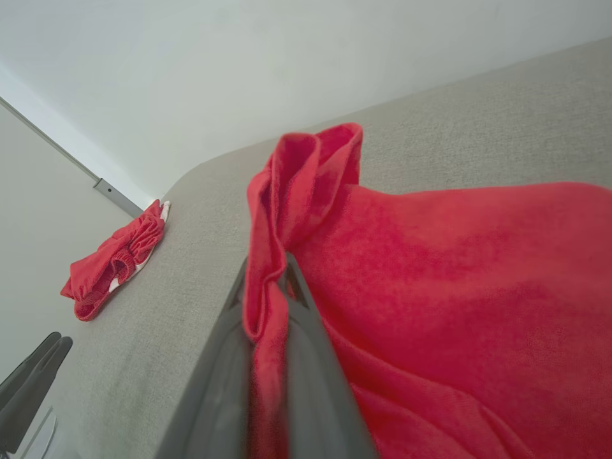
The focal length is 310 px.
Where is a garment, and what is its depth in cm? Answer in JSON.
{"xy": [111, 265], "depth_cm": 44.7}
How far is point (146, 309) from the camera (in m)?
0.380
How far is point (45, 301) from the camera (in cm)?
94.9
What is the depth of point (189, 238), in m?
0.418
